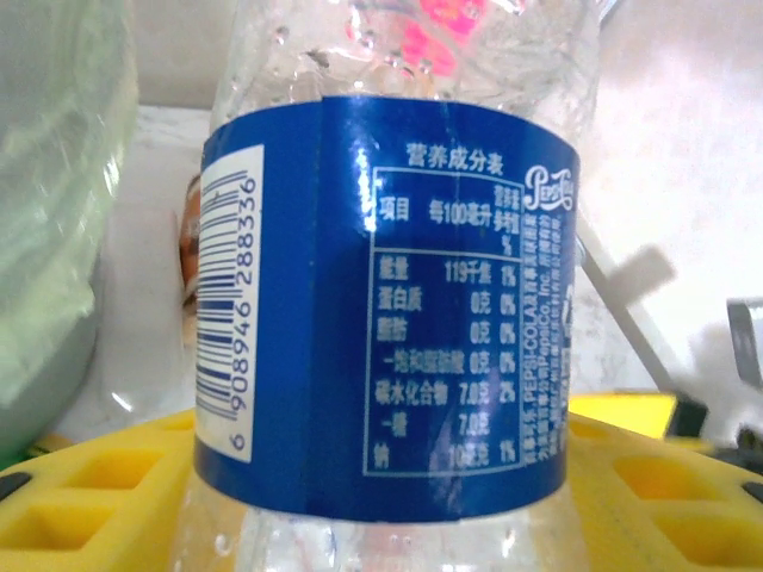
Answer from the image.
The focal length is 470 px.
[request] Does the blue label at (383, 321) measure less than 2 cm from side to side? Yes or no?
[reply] No
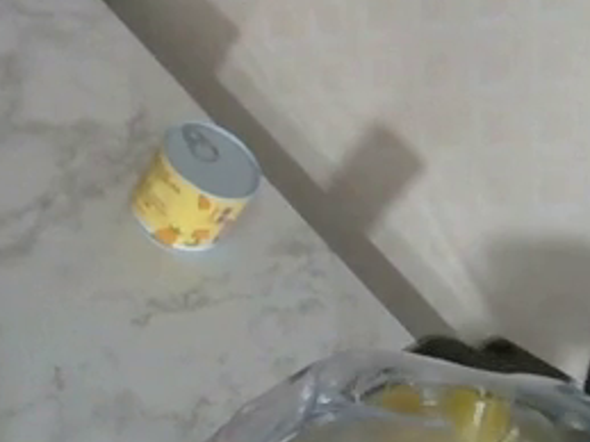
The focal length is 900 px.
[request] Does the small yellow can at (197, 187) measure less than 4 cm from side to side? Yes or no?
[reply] No
